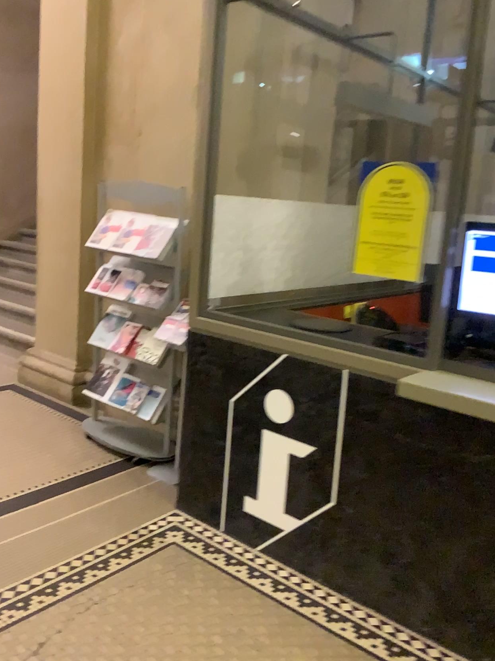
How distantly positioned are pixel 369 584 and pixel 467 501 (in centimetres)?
58

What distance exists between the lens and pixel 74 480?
337 cm

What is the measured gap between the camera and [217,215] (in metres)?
3.00

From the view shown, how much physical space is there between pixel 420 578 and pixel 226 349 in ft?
3.99

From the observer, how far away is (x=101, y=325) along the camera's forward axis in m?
3.88

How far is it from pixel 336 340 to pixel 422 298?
439 mm

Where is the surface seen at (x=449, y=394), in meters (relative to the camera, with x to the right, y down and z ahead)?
(0.65, 0.20, 2.06)

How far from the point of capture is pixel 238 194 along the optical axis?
3.80 meters

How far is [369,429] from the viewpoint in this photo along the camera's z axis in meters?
2.46

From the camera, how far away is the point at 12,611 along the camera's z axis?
2326 mm

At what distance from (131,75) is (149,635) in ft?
10.8

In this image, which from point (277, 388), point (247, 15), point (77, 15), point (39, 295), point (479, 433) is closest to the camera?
point (479, 433)

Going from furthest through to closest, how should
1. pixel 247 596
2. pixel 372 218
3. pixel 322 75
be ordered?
pixel 322 75
pixel 247 596
pixel 372 218

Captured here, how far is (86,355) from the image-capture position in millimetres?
4486

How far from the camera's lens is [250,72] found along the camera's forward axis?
11.9ft

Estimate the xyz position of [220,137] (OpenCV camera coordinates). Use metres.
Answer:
(-0.16, -1.13, 3.68)

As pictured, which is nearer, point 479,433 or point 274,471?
point 479,433

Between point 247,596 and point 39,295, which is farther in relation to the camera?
point 39,295

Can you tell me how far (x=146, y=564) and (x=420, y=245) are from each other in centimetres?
171

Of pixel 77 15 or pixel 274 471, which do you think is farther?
pixel 77 15

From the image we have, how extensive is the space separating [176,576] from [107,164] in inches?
112

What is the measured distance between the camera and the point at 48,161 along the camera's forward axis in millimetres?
4523

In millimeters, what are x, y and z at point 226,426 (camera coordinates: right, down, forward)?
(-96, 439, 2910)
